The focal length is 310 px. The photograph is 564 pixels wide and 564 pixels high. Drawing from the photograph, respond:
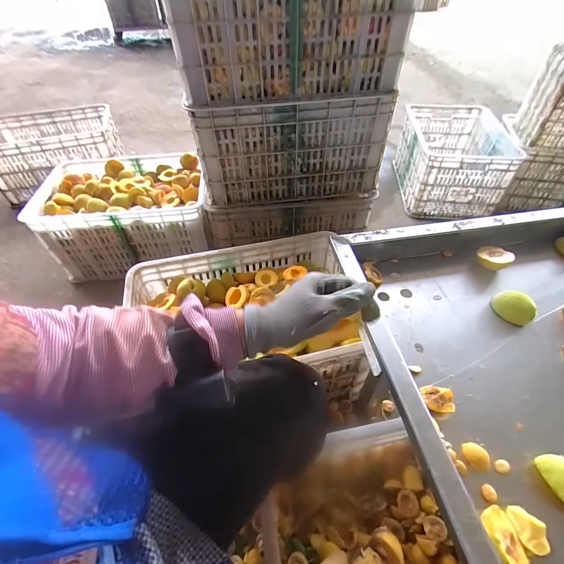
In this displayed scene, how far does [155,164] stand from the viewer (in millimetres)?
1154

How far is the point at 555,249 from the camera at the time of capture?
592mm

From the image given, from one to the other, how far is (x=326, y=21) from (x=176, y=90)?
2.050 meters

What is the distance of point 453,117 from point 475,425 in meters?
1.581

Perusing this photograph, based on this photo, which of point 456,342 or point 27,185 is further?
point 27,185

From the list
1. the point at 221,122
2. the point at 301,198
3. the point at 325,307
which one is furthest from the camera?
the point at 301,198

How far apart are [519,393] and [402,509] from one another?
238mm

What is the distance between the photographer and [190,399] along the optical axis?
281 mm

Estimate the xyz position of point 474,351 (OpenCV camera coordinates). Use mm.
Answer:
(275, 98, 446)

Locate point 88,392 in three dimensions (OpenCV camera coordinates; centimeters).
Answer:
(-17.4, 9.9, 28.1)

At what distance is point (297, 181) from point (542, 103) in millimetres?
1070

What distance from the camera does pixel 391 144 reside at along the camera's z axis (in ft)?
6.124

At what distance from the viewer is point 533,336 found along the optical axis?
0.468 meters

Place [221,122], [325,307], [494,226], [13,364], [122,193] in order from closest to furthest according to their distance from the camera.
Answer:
[13,364], [325,307], [494,226], [221,122], [122,193]

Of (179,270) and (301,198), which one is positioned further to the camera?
(301,198)

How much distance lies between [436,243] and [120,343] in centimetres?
52.3

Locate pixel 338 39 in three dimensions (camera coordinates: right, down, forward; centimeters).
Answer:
(11.8, -50.8, 65.6)

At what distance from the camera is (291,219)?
0.963 m

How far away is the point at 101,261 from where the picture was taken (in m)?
1.061

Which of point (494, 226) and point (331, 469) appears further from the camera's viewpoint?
point (494, 226)

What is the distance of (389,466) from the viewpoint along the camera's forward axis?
49.8 centimetres

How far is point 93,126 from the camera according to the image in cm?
161.4

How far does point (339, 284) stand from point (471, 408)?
248 mm
